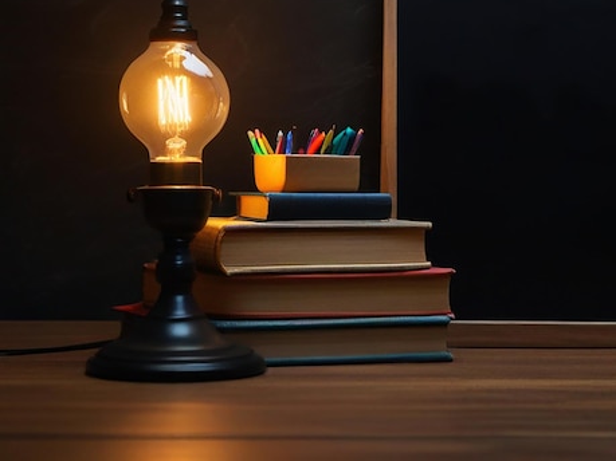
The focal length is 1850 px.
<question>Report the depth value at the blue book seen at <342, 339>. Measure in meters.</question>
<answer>1.578 m</answer>
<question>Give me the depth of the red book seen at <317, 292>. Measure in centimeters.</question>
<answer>158.2 cm</answer>
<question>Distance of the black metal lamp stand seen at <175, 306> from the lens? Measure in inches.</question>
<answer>59.0 in</answer>
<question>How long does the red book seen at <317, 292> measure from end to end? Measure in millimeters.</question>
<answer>263 mm</answer>
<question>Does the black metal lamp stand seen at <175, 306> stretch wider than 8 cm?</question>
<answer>yes</answer>
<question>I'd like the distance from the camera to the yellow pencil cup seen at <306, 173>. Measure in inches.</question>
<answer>64.3 in</answer>
